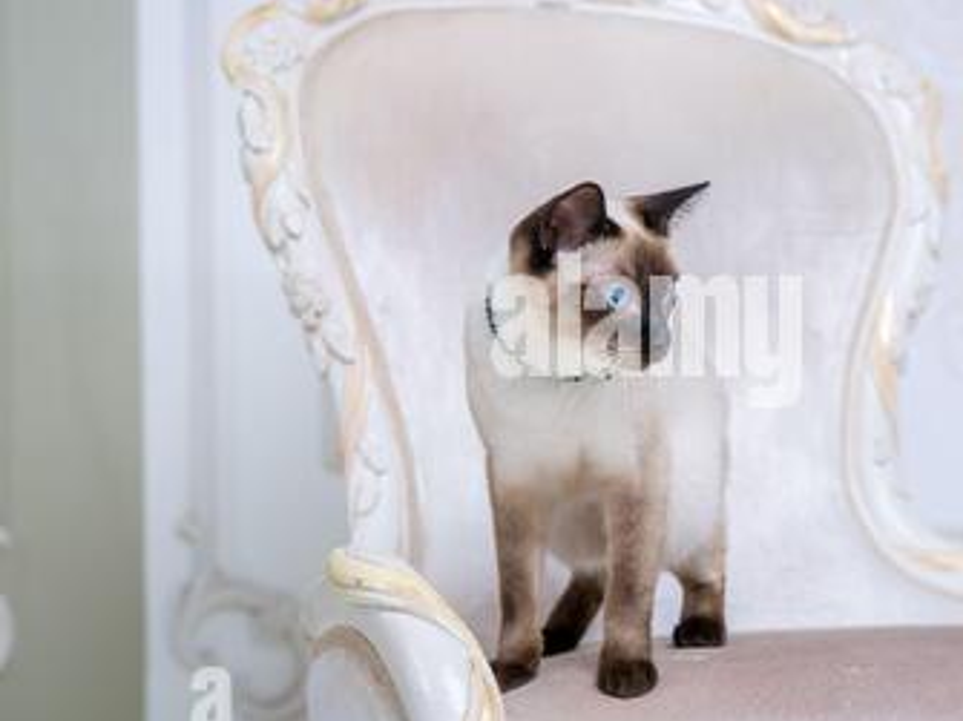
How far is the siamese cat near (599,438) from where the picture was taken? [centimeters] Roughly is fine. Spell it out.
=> one hundred thirty-eight centimetres
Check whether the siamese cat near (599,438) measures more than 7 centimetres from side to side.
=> yes
